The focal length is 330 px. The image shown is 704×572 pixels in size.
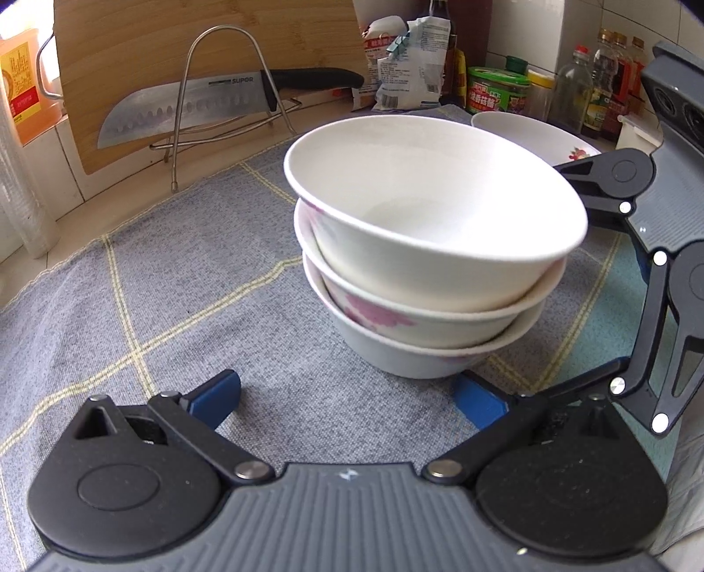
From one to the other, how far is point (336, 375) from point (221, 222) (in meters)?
0.155

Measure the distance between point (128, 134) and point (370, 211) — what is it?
0.814ft

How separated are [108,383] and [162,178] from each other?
246mm

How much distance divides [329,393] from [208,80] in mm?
293

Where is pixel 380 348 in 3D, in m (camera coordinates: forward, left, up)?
(0.117, -0.011, -0.020)

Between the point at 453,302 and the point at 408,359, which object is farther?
the point at 408,359

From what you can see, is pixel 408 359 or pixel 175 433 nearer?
pixel 175 433

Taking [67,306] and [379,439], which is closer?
[379,439]

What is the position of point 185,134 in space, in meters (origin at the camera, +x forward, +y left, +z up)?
(0.317, 0.192, 0.183)

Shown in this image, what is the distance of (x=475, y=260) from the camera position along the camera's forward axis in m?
0.074

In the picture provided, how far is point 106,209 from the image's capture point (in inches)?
10.68

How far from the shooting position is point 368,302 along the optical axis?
0.097m

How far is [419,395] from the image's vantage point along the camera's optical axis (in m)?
0.148

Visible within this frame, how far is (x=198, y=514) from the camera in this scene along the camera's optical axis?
43 mm

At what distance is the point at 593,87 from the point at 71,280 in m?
0.732

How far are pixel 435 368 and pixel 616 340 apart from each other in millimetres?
149

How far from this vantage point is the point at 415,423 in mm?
139

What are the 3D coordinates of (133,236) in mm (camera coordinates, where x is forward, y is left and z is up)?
(232, 183, 47)

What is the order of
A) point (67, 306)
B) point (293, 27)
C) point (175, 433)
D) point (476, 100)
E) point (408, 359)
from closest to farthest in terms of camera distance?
point (175, 433) → point (408, 359) → point (67, 306) → point (293, 27) → point (476, 100)

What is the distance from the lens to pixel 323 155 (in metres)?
0.128

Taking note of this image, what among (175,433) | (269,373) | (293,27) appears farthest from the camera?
(293,27)

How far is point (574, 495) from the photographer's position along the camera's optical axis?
0.138 feet

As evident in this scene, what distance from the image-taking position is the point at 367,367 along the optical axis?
15.9 centimetres
